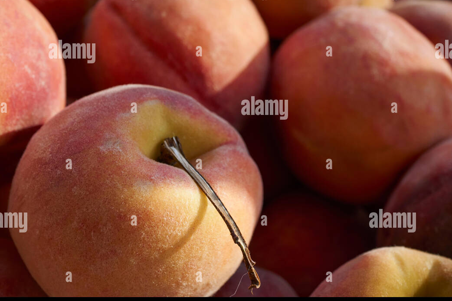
[request] 4 inches of clearance, enough for the peach at (132, 198)?
Options: Yes | No
[reply] Yes
[request] Camera distance of the dried peach stem?
Options: 9.1 inches | 13.3 inches | 6.2 inches
[reply] 9.1 inches
